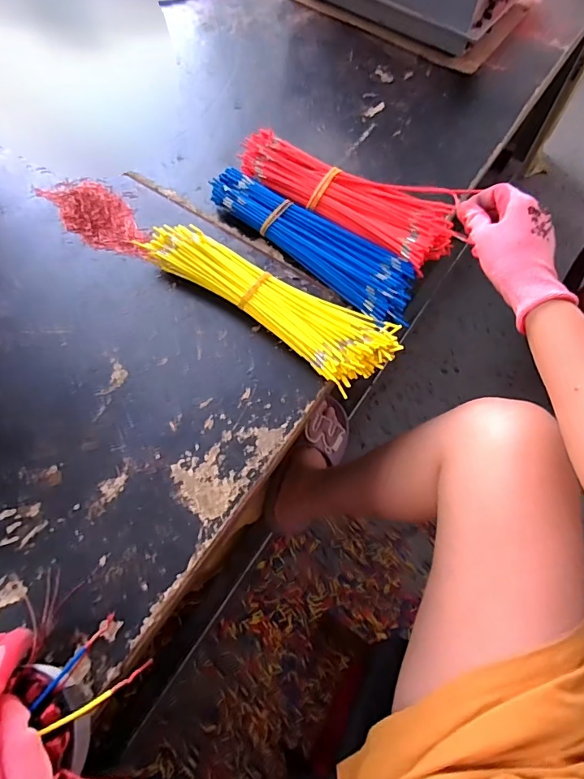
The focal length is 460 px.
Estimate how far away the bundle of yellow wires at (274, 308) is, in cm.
45.5
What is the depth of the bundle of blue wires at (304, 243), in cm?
49.5
